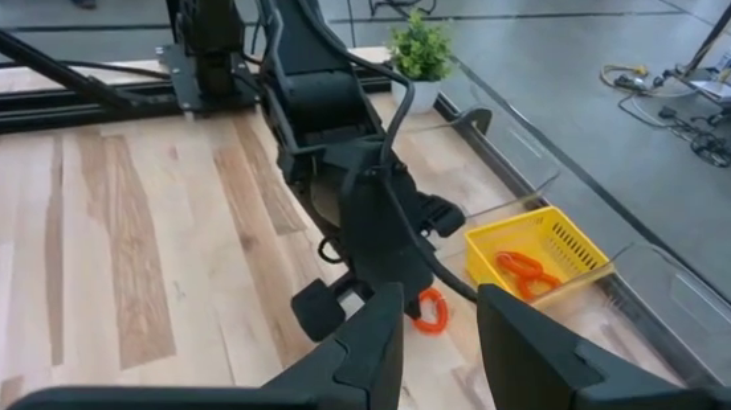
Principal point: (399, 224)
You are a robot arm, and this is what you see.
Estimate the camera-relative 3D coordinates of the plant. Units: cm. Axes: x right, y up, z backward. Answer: [3.2, 28.4, -67.4]
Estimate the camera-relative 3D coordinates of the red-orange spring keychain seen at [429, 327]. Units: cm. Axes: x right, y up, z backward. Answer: [3.3, -11.2, -46.9]
